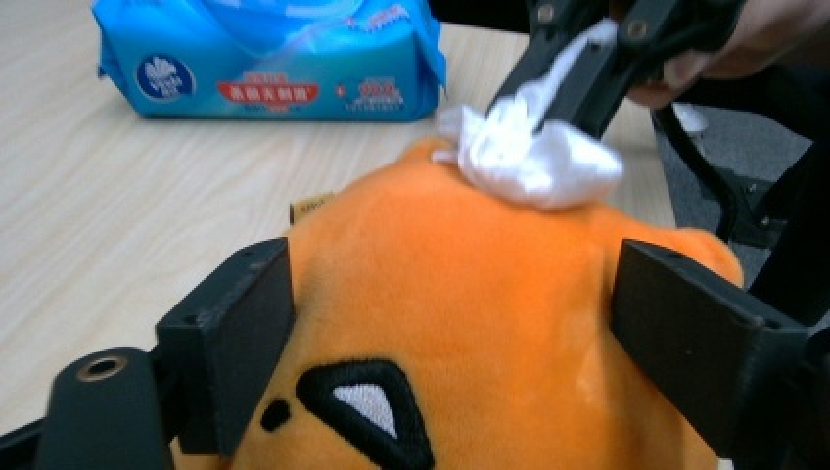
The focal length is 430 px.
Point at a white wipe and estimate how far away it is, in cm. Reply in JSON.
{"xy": [551, 169], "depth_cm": 10.6}
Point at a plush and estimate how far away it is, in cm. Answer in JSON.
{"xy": [457, 367], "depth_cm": 8.1}
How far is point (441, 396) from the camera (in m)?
0.08
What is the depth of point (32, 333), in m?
0.18
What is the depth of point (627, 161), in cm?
26.8
